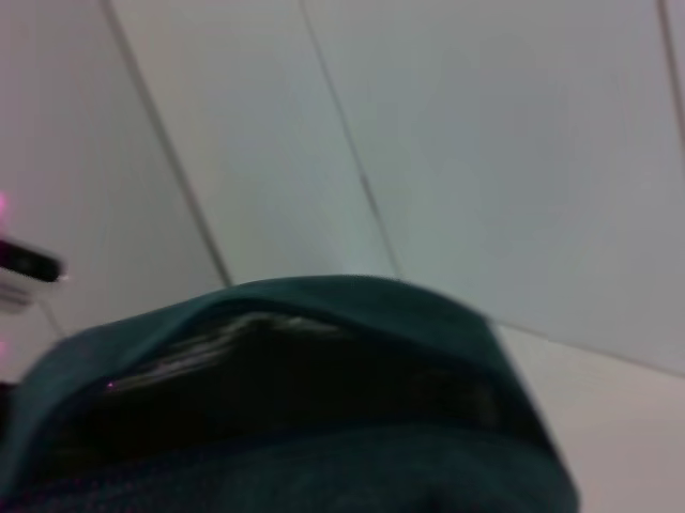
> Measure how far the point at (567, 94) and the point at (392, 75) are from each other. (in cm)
My estimate is 17.1 cm.
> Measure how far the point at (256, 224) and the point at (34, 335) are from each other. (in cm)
My estimate is 48.9 cm.
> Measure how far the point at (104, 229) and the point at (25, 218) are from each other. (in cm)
My estimate is 12.9 cm.
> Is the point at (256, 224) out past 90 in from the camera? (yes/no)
No
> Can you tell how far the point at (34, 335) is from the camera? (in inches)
Approximately 45.6 in.
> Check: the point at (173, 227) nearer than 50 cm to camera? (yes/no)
No
